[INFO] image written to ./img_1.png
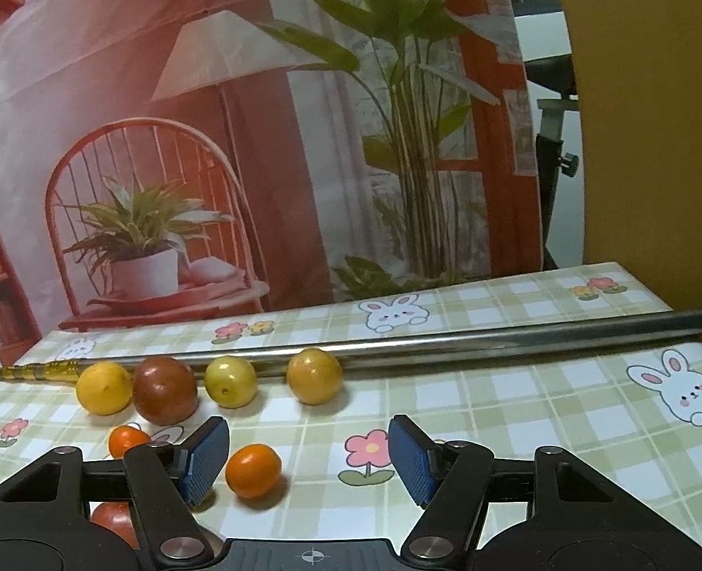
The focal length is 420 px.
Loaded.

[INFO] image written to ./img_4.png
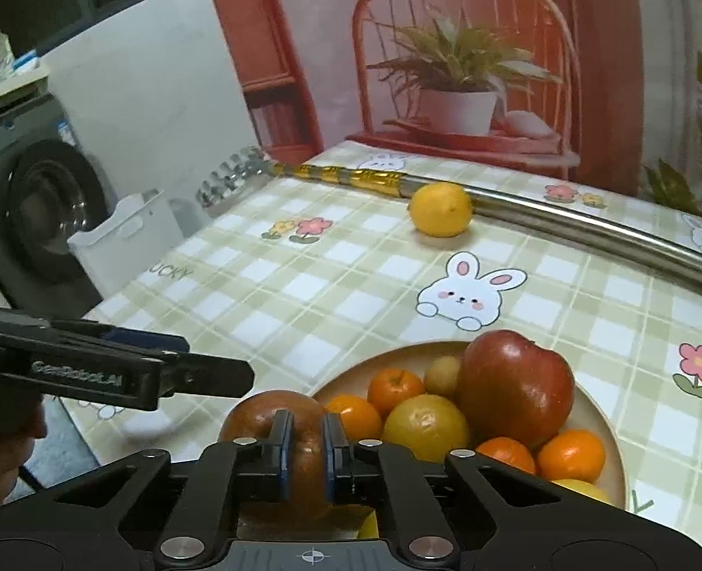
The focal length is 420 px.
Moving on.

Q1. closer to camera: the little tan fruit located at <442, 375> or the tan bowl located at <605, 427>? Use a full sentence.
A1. Between the little tan fruit located at <442, 375> and the tan bowl located at <605, 427>, the one that comes first in depth is the tan bowl.

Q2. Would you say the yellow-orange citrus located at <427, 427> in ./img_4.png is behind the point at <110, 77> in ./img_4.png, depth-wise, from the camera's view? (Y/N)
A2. N.

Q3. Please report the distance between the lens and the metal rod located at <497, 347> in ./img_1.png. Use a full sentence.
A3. Looking through the camera, the metal rod located at <497, 347> in ./img_1.png is about 13.9 in away.

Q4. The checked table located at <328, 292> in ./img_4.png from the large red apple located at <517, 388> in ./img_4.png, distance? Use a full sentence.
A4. The direct distance between the checked table located at <328, 292> in ./img_4.png and the large red apple located at <517, 388> in ./img_4.png works out to 8.5 in.

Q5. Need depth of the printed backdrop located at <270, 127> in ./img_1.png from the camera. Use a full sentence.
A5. The photo places the printed backdrop located at <270, 127> in ./img_1.png at a depth of 25.1 in.

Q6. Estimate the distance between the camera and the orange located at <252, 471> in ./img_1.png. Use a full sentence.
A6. The camera is separated from the orange located at <252, 471> in ./img_1.png by 10.0 in.

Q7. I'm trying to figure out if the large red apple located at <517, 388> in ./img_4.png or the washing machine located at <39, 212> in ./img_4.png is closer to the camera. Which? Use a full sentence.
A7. Of the two, the large red apple located at <517, 388> in ./img_4.png and the washing machine located at <39, 212> in ./img_4.png, the one nearest the camera is the large red apple.

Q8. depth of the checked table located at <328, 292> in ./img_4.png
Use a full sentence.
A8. The range from the camera to the checked table located at <328, 292> in ./img_4.png is 15.0 in.

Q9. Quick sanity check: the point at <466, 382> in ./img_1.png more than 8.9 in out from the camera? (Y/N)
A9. Y.

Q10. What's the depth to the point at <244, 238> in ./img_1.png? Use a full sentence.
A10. The photo places the point at <244, 238> in ./img_1.png at a depth of 28.0 in.

